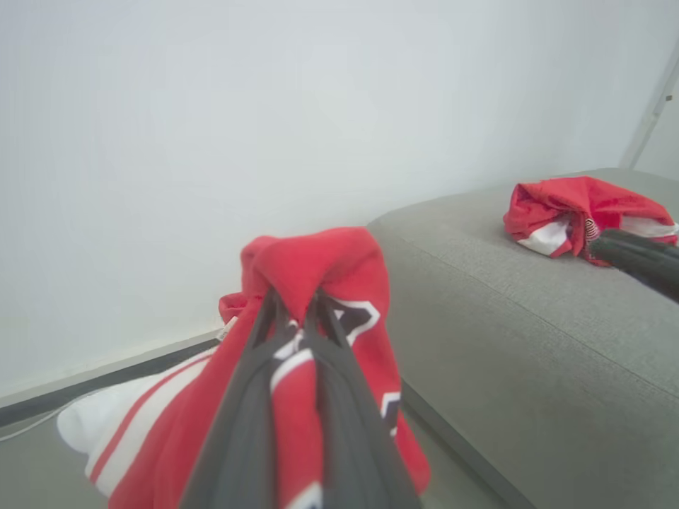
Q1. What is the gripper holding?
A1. A red and white garment

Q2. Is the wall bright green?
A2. No, it's white

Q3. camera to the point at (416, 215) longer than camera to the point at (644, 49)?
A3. no

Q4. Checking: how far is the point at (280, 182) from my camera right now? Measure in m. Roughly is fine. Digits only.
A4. 0.64

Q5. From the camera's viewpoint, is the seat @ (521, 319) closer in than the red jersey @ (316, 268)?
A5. no

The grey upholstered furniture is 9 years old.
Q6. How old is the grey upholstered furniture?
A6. 9 years

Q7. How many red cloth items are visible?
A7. Two

